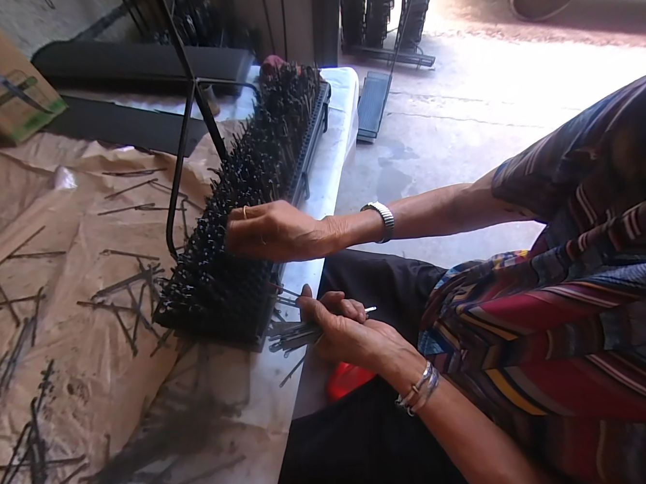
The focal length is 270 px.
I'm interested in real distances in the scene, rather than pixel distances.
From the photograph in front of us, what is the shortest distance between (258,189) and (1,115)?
2.297 ft

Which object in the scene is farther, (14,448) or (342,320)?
(14,448)

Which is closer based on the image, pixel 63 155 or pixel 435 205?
pixel 435 205

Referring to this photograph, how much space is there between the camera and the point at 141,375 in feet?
1.33

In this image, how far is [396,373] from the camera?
0.915 feet

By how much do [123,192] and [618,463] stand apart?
0.81 m

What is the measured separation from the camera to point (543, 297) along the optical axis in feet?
0.77

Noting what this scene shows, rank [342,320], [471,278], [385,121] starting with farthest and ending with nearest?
[385,121], [471,278], [342,320]

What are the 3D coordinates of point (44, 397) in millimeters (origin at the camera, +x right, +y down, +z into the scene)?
(-405, 226, 397)

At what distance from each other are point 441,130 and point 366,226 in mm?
1660

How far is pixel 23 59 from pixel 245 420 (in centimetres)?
92.7

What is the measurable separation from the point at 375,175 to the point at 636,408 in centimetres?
142.0

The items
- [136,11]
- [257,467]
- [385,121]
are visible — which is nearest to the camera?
[257,467]

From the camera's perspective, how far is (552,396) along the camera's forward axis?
23.2 cm

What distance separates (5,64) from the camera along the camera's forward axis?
0.60m

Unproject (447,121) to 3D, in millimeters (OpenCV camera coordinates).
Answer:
(803, -775, 1751)

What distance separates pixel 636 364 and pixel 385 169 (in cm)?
146.2

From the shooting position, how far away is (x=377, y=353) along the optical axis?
0.29 meters

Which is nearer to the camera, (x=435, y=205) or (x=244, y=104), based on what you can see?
(x=435, y=205)

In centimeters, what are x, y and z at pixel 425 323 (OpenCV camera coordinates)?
(16.2, 12.9, 43.0)

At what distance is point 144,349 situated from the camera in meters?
0.43

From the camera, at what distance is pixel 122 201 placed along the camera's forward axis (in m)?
0.59

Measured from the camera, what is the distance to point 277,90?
574 millimetres
